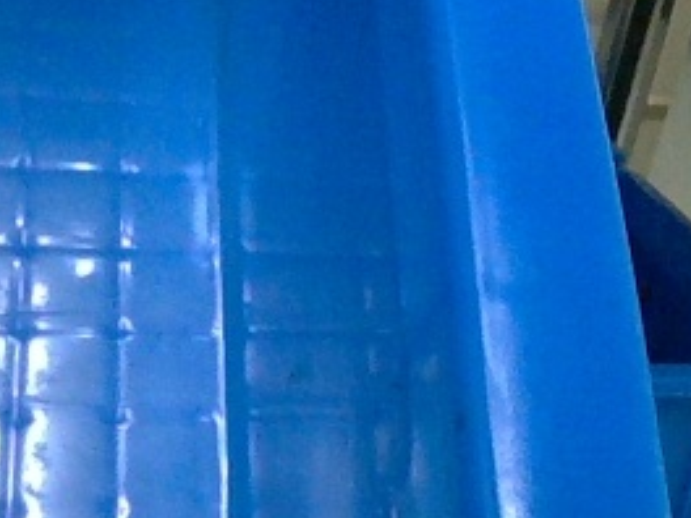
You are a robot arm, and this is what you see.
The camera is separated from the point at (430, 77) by 9.2 centimeters.
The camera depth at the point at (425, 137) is 9.1 centimeters.
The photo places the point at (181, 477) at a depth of 23.3 centimeters.
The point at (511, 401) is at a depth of 7.7 centimeters.
